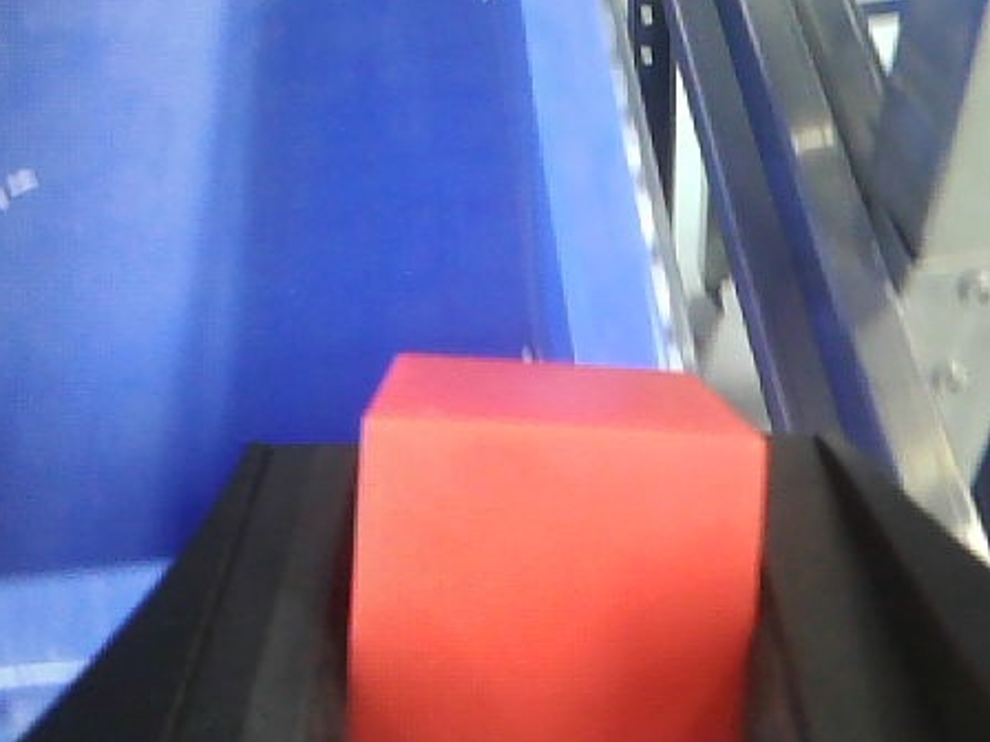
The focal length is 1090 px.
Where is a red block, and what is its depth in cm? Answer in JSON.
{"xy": [562, 520], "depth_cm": 9.1}
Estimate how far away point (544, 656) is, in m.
0.091
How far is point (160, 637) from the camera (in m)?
0.079
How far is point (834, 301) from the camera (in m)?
0.379
